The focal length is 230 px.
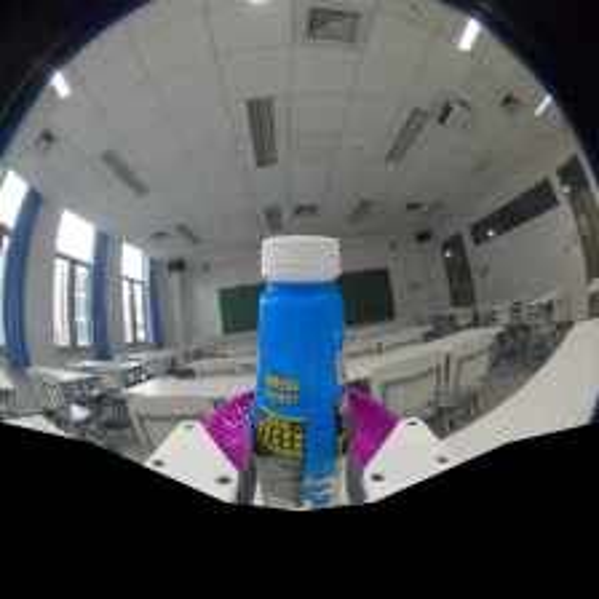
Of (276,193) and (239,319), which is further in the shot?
(239,319)

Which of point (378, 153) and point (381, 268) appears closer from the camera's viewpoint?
point (378, 153)

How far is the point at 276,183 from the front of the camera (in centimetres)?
347.8

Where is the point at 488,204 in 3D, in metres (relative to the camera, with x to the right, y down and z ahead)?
(4.957, -2.476, 4.204)

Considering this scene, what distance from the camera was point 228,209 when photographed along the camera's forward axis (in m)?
3.991

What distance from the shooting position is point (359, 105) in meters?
1.952

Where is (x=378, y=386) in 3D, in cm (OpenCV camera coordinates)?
(41.3, 46.0, 112.2)

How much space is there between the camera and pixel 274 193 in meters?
3.768

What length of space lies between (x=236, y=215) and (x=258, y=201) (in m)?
0.595

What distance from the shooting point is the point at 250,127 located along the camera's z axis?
84.60 inches

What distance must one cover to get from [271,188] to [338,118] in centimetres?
171.9

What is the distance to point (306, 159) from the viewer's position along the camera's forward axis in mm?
2971

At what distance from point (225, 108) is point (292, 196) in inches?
91.39

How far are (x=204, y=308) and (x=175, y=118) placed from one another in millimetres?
5357

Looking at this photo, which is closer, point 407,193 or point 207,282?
point 407,193

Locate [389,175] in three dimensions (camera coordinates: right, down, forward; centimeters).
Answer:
(159.4, -220.3, 354.3)

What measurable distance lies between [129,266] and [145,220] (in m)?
1.475

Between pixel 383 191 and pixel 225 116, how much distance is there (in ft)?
11.014

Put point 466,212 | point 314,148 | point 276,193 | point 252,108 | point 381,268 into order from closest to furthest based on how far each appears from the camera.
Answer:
point 252,108
point 314,148
point 276,193
point 466,212
point 381,268

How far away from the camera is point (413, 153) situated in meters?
2.899

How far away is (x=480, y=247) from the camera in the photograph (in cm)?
493.0

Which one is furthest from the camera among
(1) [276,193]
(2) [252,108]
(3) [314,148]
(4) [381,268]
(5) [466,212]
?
(4) [381,268]

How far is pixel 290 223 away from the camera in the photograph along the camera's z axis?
5036 mm
